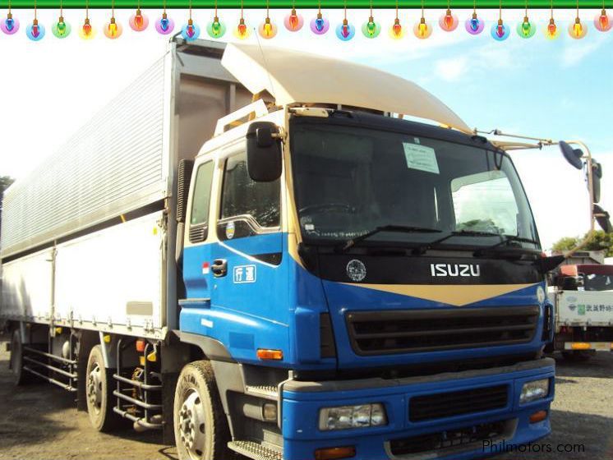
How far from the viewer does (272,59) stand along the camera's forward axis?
186 inches

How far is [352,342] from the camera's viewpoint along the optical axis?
3.73 meters

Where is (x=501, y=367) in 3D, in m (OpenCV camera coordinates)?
(1.41, 0.99, 4.38)

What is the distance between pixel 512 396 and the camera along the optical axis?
435cm

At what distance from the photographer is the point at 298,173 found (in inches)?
155

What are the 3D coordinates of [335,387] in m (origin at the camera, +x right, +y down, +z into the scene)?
(0.17, 0.94, 3.63)

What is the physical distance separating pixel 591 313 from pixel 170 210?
34.0 ft

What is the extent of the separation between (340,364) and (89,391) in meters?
4.61

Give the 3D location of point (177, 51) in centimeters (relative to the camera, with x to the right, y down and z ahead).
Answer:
(-117, -162, 551)

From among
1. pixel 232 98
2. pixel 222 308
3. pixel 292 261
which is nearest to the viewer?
pixel 292 261

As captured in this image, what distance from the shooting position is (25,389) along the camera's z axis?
35.7 feet

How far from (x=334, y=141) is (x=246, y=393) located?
179 centimetres

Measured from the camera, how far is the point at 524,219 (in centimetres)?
481

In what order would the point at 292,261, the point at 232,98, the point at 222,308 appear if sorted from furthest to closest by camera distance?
the point at 232,98 → the point at 222,308 → the point at 292,261

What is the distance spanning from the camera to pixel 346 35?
5176mm

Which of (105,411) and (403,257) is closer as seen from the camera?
(403,257)

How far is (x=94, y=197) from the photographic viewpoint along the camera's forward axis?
7.37 m

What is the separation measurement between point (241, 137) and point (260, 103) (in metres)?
0.29

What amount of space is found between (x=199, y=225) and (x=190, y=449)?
1.74m

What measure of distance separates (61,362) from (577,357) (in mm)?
11199

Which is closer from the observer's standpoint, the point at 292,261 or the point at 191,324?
the point at 292,261

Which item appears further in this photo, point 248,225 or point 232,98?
point 232,98

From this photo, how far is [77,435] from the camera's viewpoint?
22.9 feet
